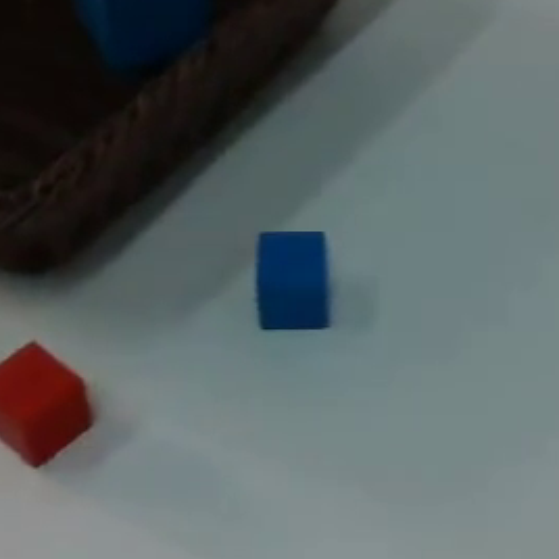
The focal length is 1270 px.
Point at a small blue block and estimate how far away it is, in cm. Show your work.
Position in the image: (290, 263)
Opposite edges: (293, 232), (293, 328)
Apparent size = 328 − 232 = 96 px
Physical size ≈ 3.9 cm
Distance from the camera = focal length × physical size / apparent size = 1270 × 3.9 / 96 = 51.6 cm
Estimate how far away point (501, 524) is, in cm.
45.3
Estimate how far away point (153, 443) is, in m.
0.48
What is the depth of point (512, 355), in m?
0.50
